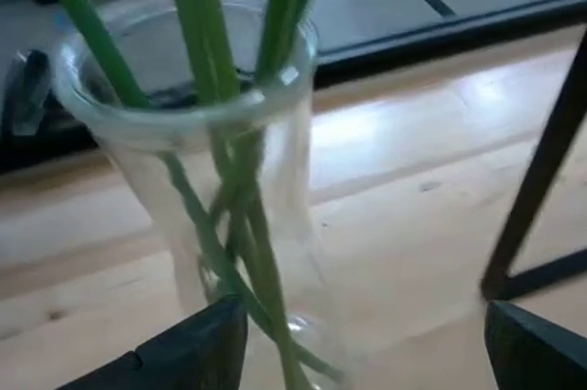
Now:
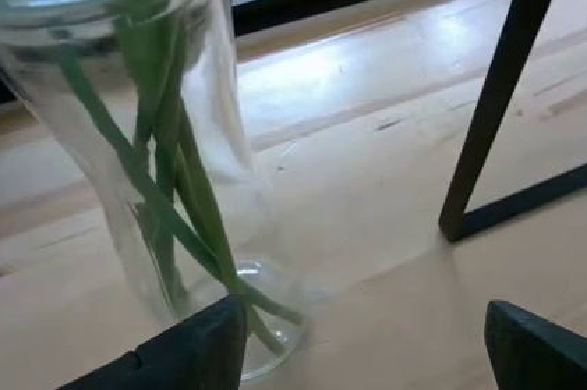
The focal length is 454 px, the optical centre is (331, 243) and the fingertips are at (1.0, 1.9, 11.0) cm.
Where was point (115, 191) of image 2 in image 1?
[186, 256]
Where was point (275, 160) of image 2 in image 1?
[319, 217]
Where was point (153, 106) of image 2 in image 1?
[232, 188]
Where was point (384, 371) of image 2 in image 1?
out of view
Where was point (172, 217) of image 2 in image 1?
[233, 277]
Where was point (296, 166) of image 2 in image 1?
[339, 223]
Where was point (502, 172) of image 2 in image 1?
[545, 234]
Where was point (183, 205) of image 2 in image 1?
[244, 266]
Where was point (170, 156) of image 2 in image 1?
[239, 227]
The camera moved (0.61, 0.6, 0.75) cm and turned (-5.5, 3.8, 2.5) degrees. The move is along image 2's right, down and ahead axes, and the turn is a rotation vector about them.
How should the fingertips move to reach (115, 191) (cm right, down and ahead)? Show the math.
Same point in image 1: (186, 256)
Lens distortion: small
Without the rotation = (186, 256) rotated by (5.5, -3.8, -2.5) degrees = (152, 219)
Shift in x = 152 - 115 = 37 px
Pixels from centre = 152 - 331 = -179 px
Depth = (focal length * move right - pixels from centre * move ahead) / shift = (454 * 0.61 - (-179) * 0.75) / 37 = (276.94 - (-134.25)) / 37 = 411.19 / 37 = 11.1 cm
Right of the camera = (x - centre x) * depth / focal length = (115 - 331) * 11.1 / 454 = -5.3 cm
Down from the camera = (y - centre y) * depth / focal length = (191 - 243) * 11.1 / 454 = -1.3 cm
From the fingertips = (right, down, depth) - fingertips = (-5.3, -1.3, 11.1) - (1.0, 1.9, 11.0) = (-6.3, -3.2, 0.1) cm
Between the fingers? no
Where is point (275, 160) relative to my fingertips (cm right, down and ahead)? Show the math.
Same point in image 1: (319, 217)
Lens distortion: small
Without the rotation = (319, 217) rotated by (5.5, -3.8, -2.5) degrees = (286, 174)
Shift in y = 174 - 160 = 14 px
Pixels from centre = 174 - 243 = -69 px
Depth = (focal length * move down - pixels from centre * move ahead) / shift = (454 * 0.6 - (-69) * 0.75) / 14 = (272.4 - (-51.75)) / 14 = 324.15 / 14 = 23.2 cm
Right of the camera = (x - centre x) * depth / focal length = (275 - 331) * 23.2 / 454 = -2.9 cm
Down from the camera = (y - centre y) * depth / focal length = (160 - 243) * 23.2 / 454 = -4.2 cm
From the fingertips = (right, down, depth) - fingertips = (-2.9, -4.2, 23.2) - (1.0, 1.9, 11.0) = (-3.9, -6.1, 12.2) cm
Between the fingers? no
